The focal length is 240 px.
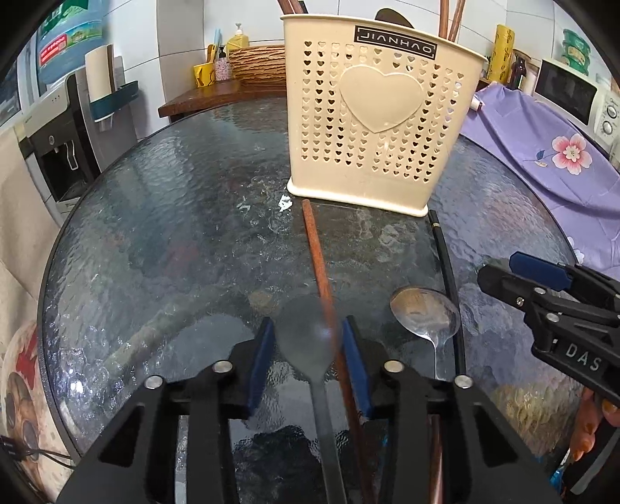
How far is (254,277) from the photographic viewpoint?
0.16m

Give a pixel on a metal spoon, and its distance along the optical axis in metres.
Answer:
[424,310], 0.132 metres

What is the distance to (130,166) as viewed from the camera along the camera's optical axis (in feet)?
0.88

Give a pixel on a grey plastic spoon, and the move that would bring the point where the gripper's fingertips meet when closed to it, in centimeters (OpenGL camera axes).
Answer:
(306, 337), offset (-0.2, -0.9, -0.1)

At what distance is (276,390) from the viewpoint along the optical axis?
111mm

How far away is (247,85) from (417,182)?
72.7 centimetres

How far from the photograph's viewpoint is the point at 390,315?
0.467 feet

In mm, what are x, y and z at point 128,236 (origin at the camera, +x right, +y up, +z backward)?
(-171, 23, -176)

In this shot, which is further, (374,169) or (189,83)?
(189,83)

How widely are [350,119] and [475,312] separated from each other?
169 millimetres

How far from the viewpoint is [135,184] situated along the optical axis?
23.2cm

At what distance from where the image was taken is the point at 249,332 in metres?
0.13

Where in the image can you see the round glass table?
[174, 213]

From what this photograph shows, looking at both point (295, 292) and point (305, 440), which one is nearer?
point (305, 440)

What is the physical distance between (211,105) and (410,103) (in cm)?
66.9

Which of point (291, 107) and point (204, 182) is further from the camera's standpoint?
point (204, 182)

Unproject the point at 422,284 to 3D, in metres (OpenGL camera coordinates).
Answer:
(0.081, -0.017, -0.157)

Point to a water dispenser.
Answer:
(58, 147)

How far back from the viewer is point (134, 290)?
0.466 ft

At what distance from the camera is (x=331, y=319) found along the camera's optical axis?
0.14 meters

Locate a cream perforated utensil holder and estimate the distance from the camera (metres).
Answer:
(380, 116), 0.140 metres

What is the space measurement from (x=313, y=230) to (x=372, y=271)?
0.05 metres

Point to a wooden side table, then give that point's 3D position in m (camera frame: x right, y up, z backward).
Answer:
(217, 93), at (-0.286, 0.518, -0.562)
